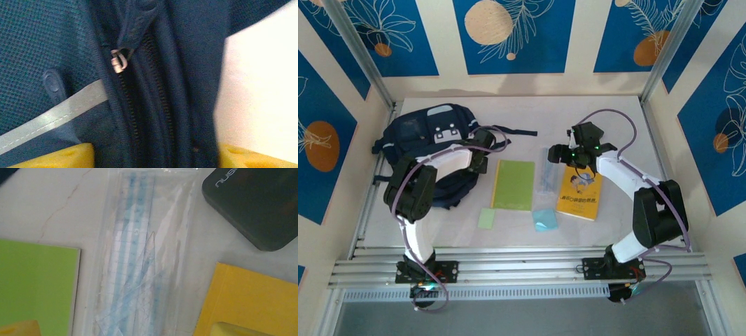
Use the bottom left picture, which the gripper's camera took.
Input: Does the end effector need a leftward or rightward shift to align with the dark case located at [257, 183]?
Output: Right
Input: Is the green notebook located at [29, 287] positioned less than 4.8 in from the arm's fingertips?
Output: No
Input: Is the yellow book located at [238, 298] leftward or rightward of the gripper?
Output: Right
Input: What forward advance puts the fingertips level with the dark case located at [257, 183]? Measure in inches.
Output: 3.1 in
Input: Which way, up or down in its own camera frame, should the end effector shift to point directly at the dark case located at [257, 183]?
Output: Up
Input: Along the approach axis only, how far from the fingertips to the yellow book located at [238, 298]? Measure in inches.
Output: 2.2 in
